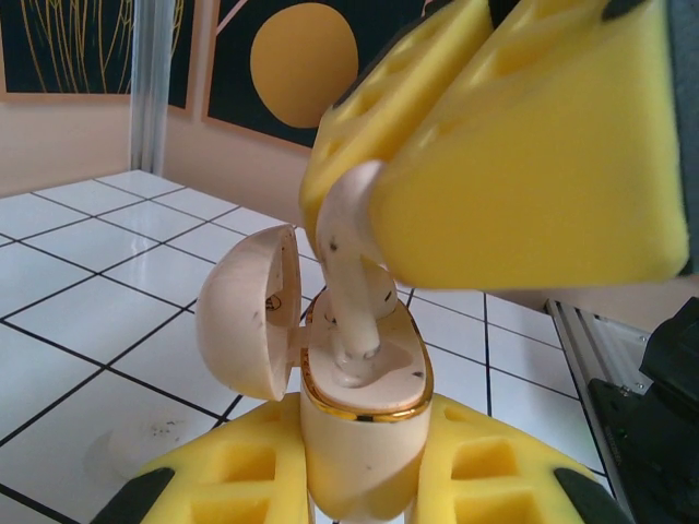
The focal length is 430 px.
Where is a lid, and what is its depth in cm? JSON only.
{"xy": [248, 305], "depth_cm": 6.5}
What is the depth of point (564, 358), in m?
0.52
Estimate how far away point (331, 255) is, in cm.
6.6
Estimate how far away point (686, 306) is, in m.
0.33
